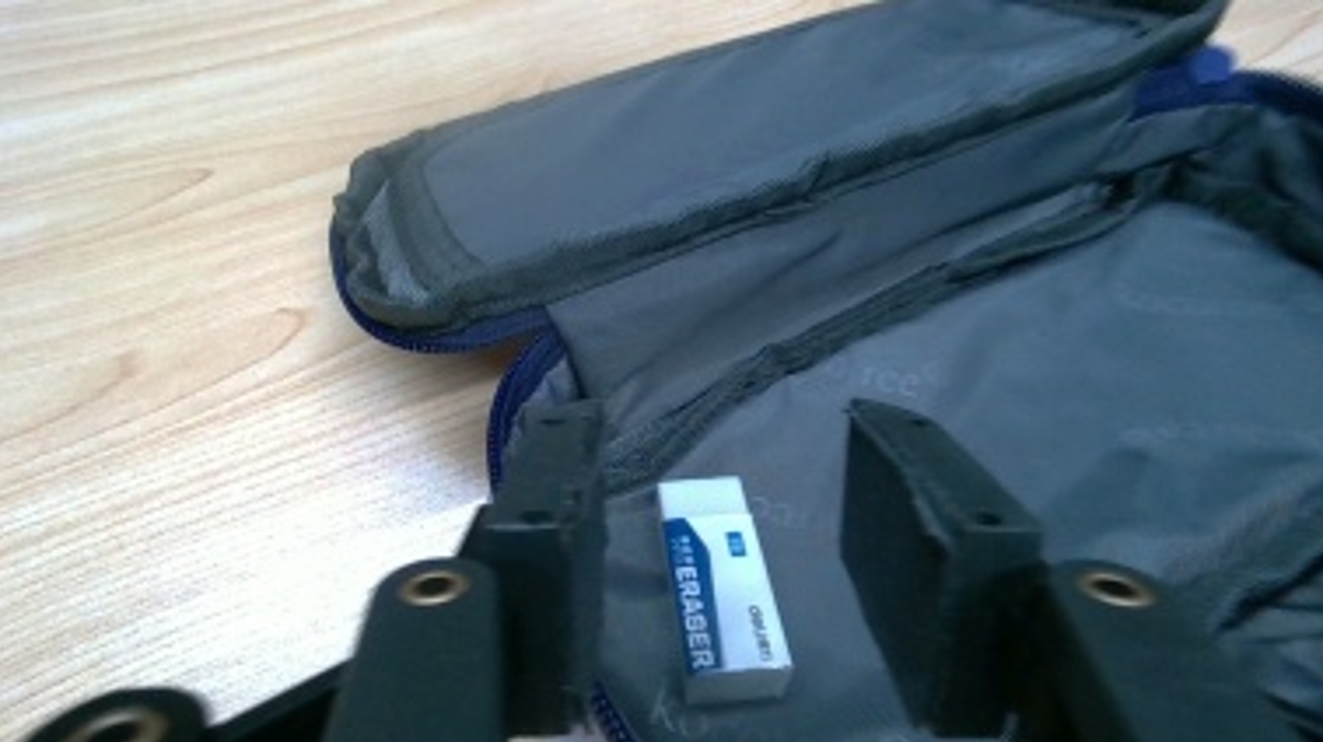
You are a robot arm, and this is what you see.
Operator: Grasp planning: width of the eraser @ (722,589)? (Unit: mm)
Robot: 17
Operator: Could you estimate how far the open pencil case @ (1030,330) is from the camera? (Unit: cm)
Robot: 18.3
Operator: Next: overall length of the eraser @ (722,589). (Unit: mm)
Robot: 42
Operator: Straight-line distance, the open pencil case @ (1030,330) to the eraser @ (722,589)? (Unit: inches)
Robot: 4.2
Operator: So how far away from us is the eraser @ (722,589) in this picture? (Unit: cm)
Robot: 13.7
